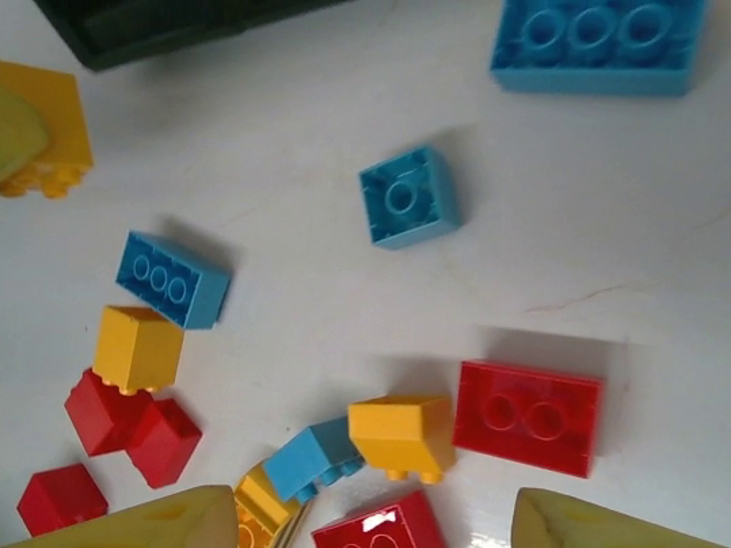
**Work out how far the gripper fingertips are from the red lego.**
Approx. 13.1 cm

